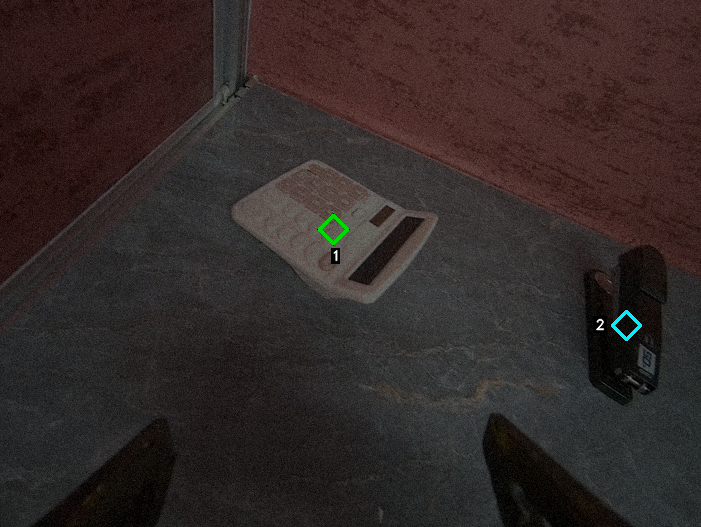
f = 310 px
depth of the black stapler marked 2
approximately 27.6 cm
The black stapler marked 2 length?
approximately 13.9 cm
